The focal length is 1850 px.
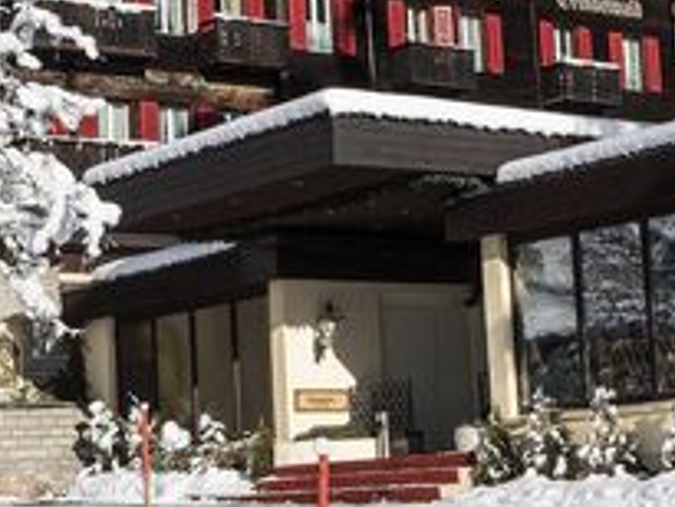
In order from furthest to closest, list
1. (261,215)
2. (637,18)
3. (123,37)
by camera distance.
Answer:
(637,18) → (123,37) → (261,215)

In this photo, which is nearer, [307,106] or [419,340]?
[307,106]

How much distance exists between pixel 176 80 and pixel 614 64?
12565mm

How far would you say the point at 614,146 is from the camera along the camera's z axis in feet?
72.8

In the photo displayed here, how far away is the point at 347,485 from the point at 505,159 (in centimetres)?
475

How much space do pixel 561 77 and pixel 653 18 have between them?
528cm

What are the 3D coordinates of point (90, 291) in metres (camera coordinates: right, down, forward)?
(-4.35, 0.66, 33.67)

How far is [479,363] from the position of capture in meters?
30.1

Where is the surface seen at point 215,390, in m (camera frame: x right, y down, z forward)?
(-1.98, 2.24, 31.05)

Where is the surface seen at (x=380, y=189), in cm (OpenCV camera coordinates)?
(59, -88, 2533)

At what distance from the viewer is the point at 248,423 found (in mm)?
29994

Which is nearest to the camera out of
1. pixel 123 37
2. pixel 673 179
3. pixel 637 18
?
pixel 673 179

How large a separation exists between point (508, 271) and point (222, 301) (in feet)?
22.5

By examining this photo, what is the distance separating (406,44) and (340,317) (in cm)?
1499

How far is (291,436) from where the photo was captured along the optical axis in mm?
27462

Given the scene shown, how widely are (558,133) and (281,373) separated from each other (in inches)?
229

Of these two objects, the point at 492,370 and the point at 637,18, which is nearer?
the point at 492,370

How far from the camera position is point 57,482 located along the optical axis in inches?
1172

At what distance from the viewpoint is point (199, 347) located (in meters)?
31.3

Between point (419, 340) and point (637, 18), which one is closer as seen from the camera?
point (419, 340)

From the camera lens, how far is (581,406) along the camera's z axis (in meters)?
23.0

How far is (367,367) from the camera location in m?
28.7

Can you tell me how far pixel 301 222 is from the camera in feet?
90.8
